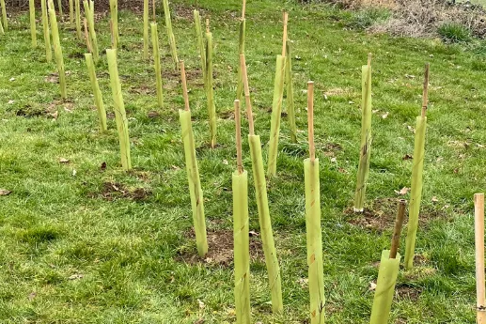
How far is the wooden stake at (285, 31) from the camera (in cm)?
331.1
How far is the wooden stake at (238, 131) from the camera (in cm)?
222.2
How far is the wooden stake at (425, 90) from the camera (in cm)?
269.8
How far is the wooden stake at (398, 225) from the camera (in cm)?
154.7
